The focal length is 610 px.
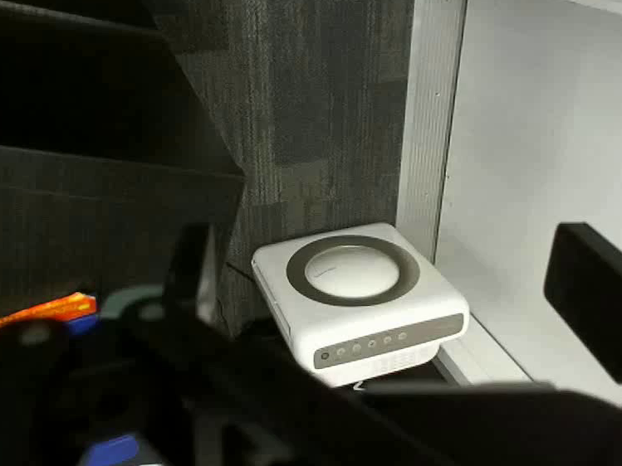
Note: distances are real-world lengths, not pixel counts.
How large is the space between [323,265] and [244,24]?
0.65m

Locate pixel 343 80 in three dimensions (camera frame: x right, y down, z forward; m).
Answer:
(0.088, -0.422, 1.674)

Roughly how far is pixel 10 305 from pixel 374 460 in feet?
1.54

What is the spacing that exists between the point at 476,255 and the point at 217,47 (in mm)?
915

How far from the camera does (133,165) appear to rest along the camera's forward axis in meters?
0.45

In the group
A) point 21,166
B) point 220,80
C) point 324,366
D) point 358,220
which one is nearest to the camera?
point 21,166

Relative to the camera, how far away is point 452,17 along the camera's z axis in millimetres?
1593

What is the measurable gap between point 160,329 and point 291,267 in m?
1.53

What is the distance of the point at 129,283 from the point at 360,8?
130.4 centimetres

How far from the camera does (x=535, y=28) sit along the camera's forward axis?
1314 mm

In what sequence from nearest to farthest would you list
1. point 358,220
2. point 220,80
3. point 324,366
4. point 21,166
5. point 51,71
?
point 21,166, point 51,71, point 324,366, point 220,80, point 358,220

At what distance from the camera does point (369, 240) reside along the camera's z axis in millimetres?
1723

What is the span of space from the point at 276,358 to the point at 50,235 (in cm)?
40.9

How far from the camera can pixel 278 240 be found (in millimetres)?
1860

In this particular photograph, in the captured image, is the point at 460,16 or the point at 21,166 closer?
the point at 21,166

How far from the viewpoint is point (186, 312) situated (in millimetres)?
114

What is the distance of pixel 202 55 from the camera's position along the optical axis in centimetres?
152.0

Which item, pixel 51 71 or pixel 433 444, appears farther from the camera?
pixel 51 71

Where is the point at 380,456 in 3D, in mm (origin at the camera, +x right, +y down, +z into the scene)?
(8, 26, 72)

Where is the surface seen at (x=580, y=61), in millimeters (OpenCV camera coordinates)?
(530, -338, 1221)

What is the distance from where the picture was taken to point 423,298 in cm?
145.7

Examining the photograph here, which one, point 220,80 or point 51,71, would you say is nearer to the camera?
point 51,71

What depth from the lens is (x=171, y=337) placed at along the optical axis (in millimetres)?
105
